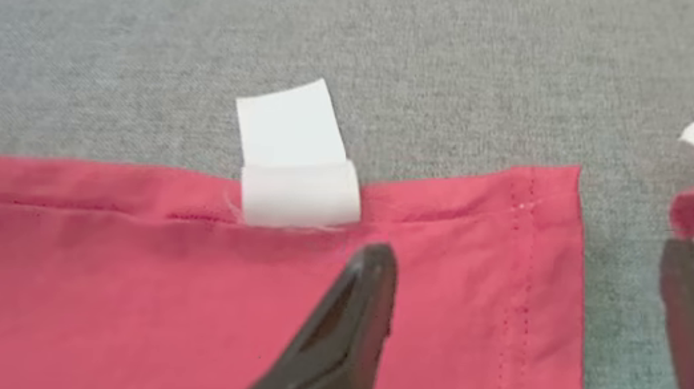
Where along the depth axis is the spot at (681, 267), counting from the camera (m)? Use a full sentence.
The range from the camera to the spot at (681, 267) is 0.088m.
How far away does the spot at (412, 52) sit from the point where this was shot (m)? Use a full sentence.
The range from the camera to the spot at (412, 52) is 0.206m.
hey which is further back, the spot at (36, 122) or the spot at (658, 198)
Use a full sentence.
As for the spot at (36, 122) and the spot at (658, 198), the farther away is the spot at (36, 122).
